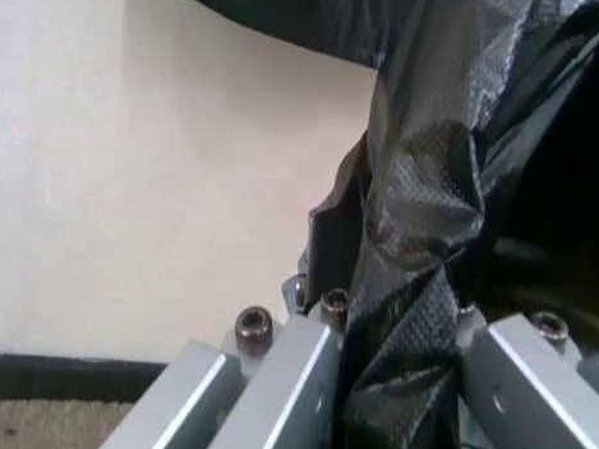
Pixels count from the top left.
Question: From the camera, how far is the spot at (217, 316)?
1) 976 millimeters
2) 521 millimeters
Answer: 2)

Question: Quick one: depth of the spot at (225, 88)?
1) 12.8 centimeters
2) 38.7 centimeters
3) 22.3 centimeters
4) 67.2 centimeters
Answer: 2)

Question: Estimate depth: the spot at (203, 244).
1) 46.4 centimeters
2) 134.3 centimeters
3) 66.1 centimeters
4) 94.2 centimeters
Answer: 1)

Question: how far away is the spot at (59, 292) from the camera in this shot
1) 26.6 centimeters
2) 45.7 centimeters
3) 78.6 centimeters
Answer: 2)

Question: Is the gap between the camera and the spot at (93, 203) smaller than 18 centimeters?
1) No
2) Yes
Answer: 1)

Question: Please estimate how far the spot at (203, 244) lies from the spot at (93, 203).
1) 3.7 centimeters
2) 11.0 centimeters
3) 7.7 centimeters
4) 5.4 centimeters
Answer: 2)

